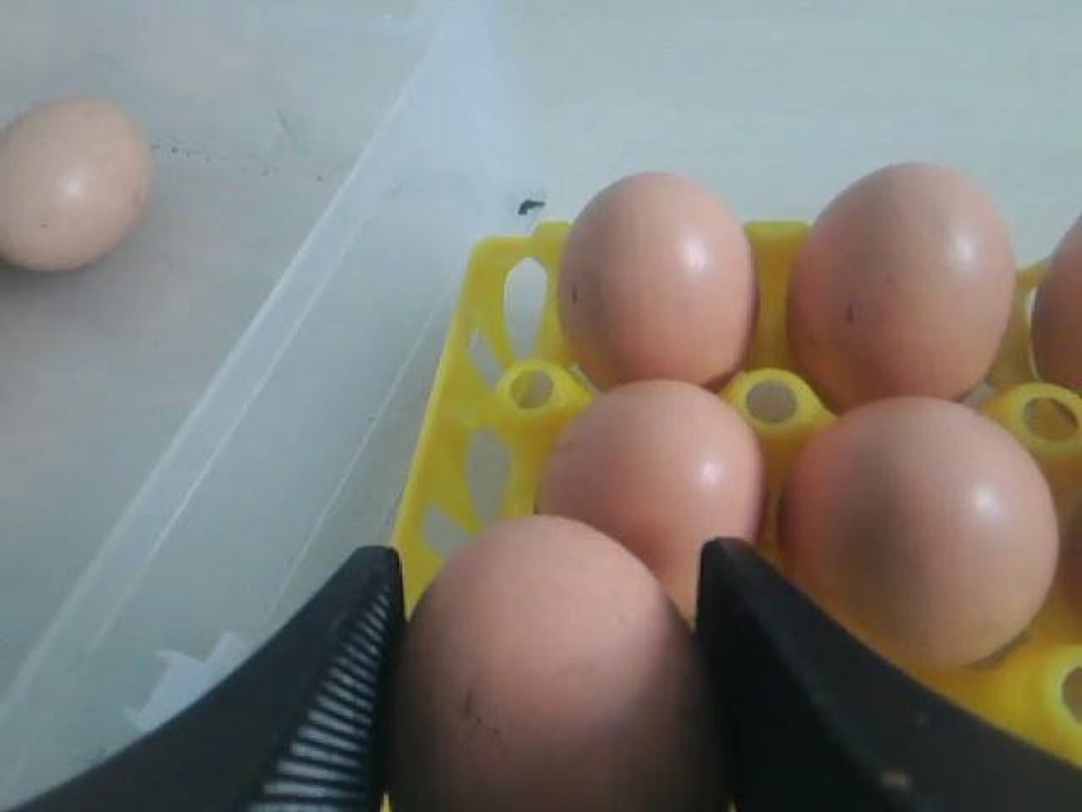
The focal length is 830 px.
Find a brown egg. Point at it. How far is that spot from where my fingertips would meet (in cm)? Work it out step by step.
Where the fingertips would meet: pixel (549, 609), depth ≈ 12.0 cm
Brown egg: pixel (660, 288), depth ≈ 15.5 cm
Forward = object depth - fingertip depth = 15.5 - 12.0 = 3.5 cm
Right of the fingertips ≈ 2.1 cm
Down from the fingertips ≈ -5.0 cm
Total distance = √(forward² + right² + down²) = √(3.5² + 2.1² + (-5.0)²) = 6.5 cm
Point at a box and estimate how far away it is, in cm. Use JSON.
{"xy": [332, 227], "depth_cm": 16.9}
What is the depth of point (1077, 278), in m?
0.153
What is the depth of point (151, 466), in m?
0.235
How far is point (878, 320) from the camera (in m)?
0.152
